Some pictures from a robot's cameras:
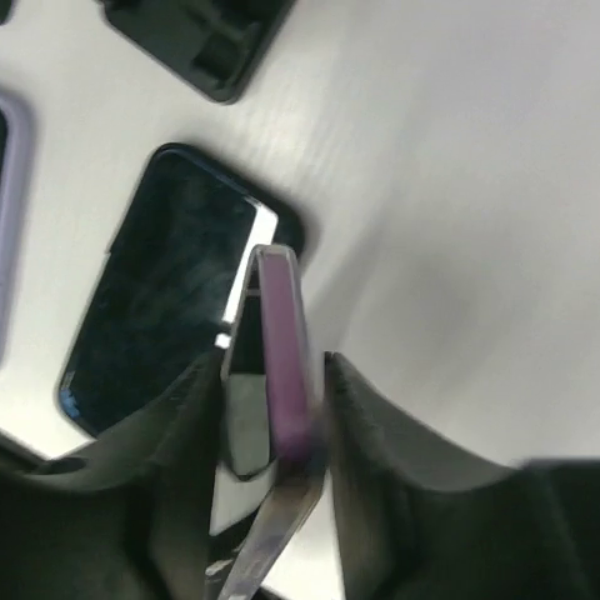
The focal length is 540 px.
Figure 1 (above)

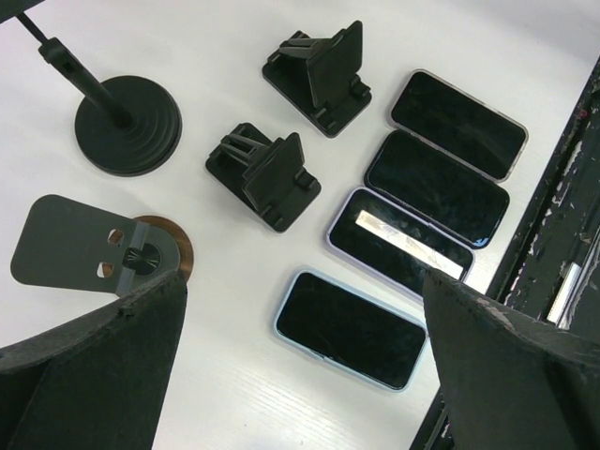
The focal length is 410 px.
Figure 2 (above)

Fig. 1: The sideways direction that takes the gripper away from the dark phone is right.
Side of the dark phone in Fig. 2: right.
